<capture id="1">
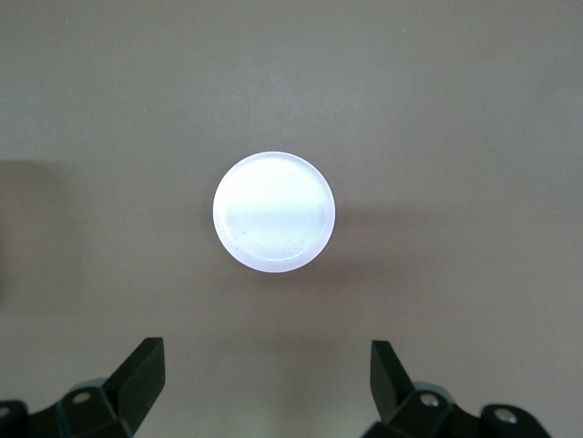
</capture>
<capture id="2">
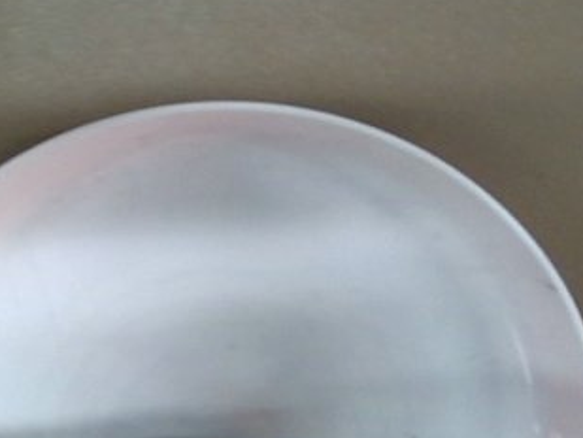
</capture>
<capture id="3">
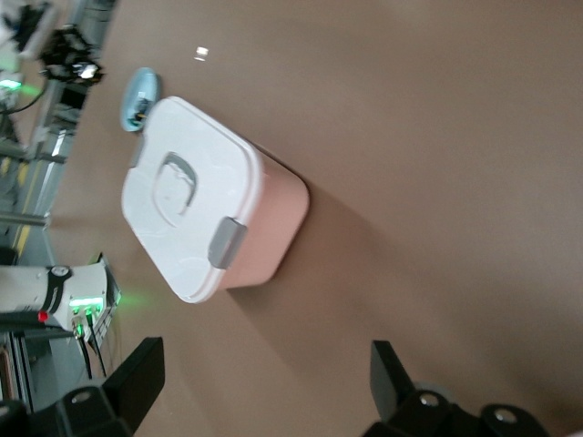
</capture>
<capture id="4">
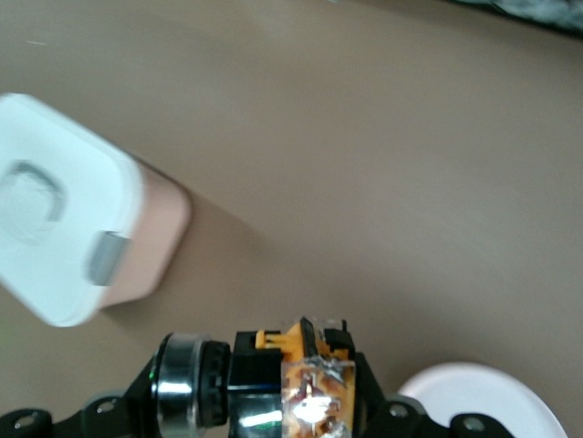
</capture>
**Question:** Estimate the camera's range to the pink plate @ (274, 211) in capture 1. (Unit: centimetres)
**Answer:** around 55 cm

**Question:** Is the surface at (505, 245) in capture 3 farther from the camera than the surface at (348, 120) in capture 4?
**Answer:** no

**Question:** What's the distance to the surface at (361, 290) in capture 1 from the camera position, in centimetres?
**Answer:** around 57 cm

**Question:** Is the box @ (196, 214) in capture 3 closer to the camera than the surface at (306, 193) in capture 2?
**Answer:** no

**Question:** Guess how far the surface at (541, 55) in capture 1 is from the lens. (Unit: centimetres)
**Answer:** around 50 cm

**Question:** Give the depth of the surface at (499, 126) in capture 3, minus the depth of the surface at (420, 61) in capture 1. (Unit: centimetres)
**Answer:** -11 cm

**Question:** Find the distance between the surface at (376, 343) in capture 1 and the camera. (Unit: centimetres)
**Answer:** around 15 cm

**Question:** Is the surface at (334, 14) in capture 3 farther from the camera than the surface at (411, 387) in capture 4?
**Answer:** yes

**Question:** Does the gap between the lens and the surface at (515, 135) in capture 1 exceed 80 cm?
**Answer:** no

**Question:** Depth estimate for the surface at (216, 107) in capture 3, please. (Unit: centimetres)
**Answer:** around 77 cm

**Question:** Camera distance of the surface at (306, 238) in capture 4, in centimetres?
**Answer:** around 54 cm

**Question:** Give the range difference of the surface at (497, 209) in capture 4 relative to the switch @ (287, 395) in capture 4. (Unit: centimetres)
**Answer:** around 33 cm

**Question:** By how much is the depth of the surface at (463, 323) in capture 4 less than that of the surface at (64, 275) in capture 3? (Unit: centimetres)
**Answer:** 49 cm

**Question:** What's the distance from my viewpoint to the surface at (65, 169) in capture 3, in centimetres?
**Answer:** around 139 cm

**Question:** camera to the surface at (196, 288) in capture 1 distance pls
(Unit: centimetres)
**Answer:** around 58 cm

